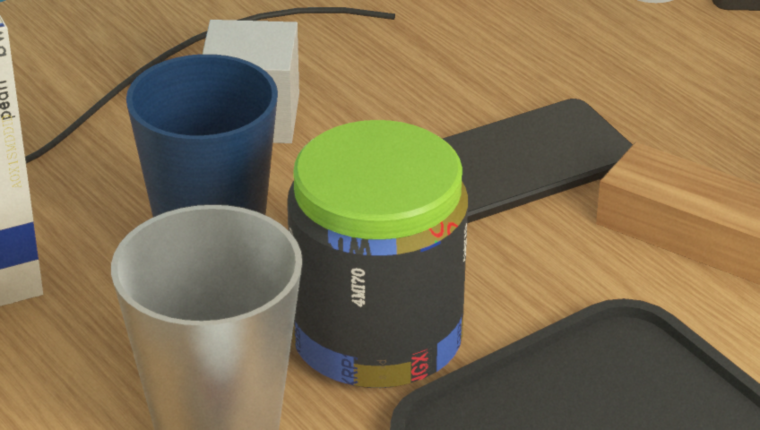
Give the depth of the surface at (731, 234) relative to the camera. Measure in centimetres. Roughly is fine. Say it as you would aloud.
One hundred three centimetres.

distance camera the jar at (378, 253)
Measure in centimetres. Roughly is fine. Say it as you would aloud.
Ninety-one centimetres.

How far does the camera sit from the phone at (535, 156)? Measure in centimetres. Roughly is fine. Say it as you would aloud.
One hundred eleven centimetres.

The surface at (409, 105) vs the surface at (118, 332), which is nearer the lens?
The surface at (118, 332).

